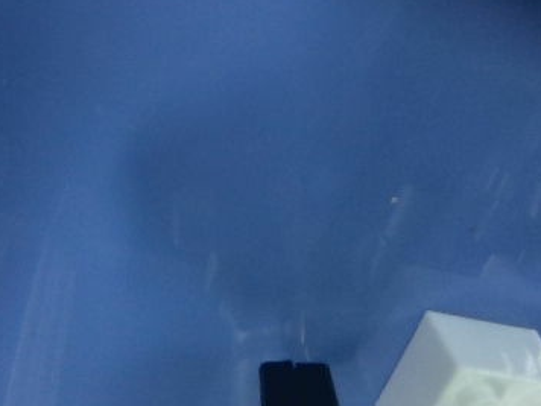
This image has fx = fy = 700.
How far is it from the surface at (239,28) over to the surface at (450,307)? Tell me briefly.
Estimated: 0.089 m.
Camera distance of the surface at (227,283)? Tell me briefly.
Somewhere near 0.160 m.
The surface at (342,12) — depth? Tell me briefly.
Around 0.132 m.
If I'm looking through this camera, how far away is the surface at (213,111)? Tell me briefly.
About 0.138 m from the camera.
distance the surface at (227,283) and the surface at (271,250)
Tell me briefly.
Close to 0.013 m.
